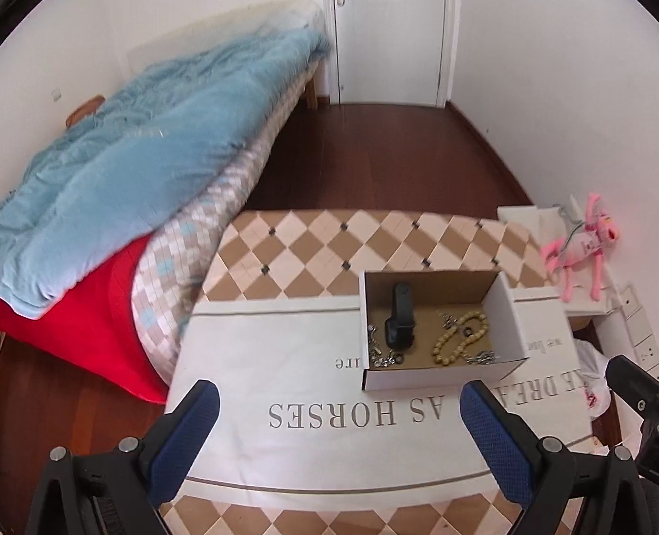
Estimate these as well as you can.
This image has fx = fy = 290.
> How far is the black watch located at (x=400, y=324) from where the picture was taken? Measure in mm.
315 millimeters.
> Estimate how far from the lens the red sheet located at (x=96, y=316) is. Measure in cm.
39.1 centimeters.
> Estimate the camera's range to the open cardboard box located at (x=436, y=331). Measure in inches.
14.0 inches.
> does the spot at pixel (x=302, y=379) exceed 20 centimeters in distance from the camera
Yes.
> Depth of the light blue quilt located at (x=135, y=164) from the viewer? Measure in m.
0.413 meters.
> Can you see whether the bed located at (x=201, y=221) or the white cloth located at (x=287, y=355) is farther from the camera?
The bed.
